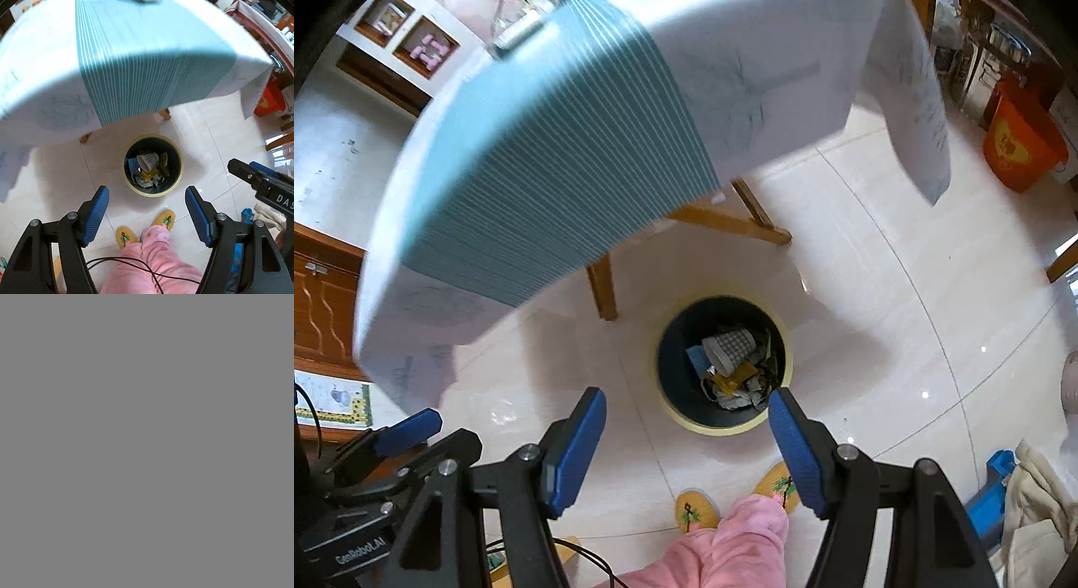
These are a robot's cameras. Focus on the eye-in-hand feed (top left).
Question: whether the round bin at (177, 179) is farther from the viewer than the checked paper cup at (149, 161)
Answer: no

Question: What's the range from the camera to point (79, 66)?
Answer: 4.3 in

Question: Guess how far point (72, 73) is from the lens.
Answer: 4.3 in

